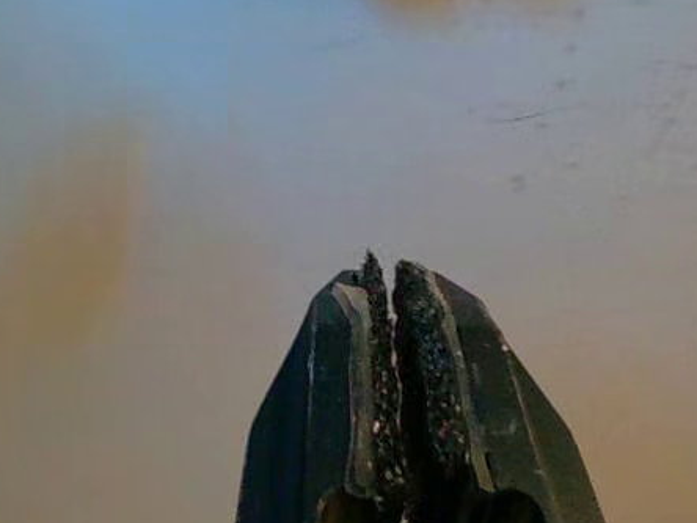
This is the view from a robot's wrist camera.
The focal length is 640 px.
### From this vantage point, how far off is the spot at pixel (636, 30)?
The spot at pixel (636, 30) is at a depth of 17.5 cm.

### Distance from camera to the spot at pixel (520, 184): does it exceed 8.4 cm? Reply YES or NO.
YES

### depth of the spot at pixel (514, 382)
In camera coordinates, the spot at pixel (514, 382) has a depth of 8.2 cm.

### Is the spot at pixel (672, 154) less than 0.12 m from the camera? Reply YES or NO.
NO

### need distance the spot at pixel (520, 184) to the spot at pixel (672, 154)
Between the spot at pixel (520, 184) and the spot at pixel (672, 154), the distance is 4.8 cm.

